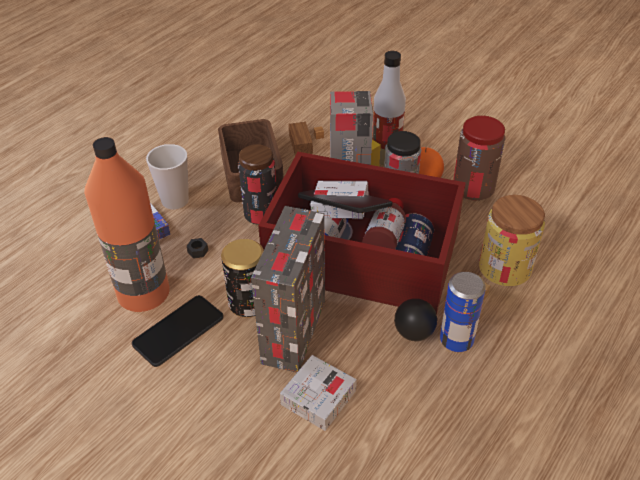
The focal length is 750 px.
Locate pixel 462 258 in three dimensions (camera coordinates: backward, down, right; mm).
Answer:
(-1301, 32, 249)

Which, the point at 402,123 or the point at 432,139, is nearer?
the point at 402,123

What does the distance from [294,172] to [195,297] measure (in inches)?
10.81

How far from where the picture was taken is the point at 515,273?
1.225m

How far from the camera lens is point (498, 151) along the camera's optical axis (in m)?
1.330

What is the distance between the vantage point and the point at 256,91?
5.504 ft

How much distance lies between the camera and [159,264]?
1189 millimetres

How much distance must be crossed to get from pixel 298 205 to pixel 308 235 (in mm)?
313

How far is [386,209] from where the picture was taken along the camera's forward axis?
1231 mm

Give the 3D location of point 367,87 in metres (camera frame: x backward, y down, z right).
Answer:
(-1.684, -0.344, 0.107)

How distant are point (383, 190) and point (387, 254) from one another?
0.200 meters

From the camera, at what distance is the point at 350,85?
169.1cm

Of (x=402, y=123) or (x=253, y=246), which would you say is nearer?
(x=253, y=246)

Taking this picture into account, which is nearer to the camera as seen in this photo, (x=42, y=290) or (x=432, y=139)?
(x=42, y=290)

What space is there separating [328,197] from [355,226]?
141 millimetres

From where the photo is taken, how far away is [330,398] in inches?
41.93

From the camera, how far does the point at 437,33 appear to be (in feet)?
6.074
